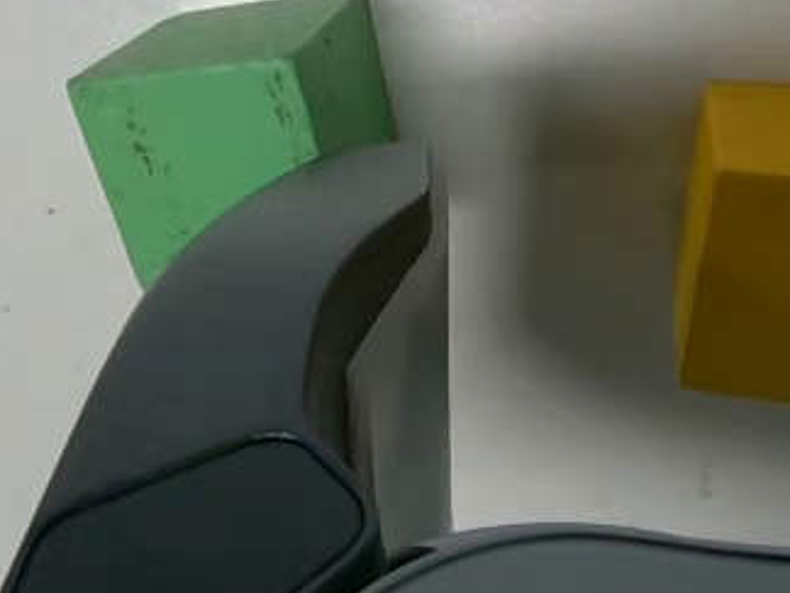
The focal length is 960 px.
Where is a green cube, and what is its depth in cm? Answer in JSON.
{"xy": [220, 101], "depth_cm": 14.1}
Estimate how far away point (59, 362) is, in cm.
23.2
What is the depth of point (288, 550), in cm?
6.8
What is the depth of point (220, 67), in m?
0.138
